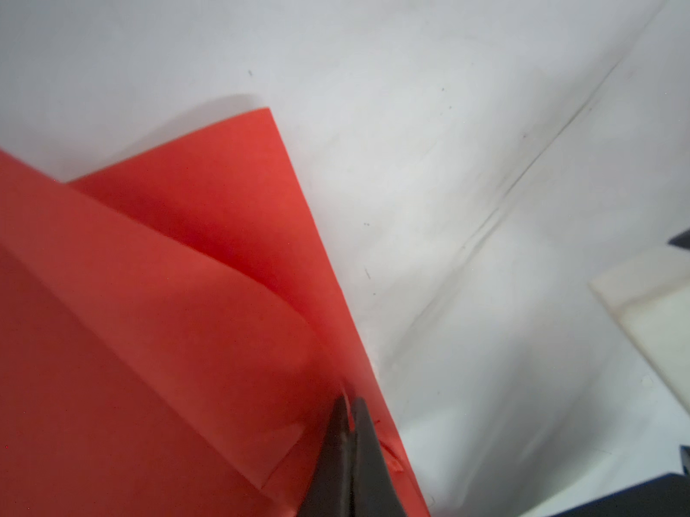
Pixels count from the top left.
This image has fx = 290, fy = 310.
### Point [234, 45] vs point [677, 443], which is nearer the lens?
point [234, 45]

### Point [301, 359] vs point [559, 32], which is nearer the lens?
point [301, 359]

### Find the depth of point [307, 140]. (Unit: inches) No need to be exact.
about 3 inches

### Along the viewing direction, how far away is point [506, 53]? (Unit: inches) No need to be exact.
about 4 inches

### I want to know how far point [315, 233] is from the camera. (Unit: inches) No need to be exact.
about 3 inches

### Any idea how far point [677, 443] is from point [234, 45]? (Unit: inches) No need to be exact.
about 11 inches

